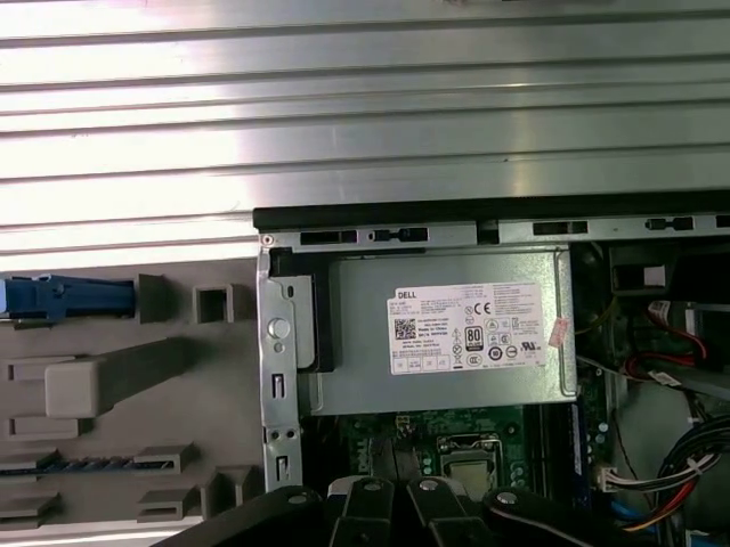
how far is pixel (514,35) from pixel (256,465) in real life
(in centimeters) Digits only. Answer: 42.7
What's the range from the camera to pixel (665,57), in centimeters? Digits only. Answer: 39.2
Estimate the distance from the camera to pixel (172,321). (in centimeters) Digits only. Answer: 37.0
How far into the scene is pixel (256,465), counting from the camera, in centimeters? Digits only. Answer: 36.8
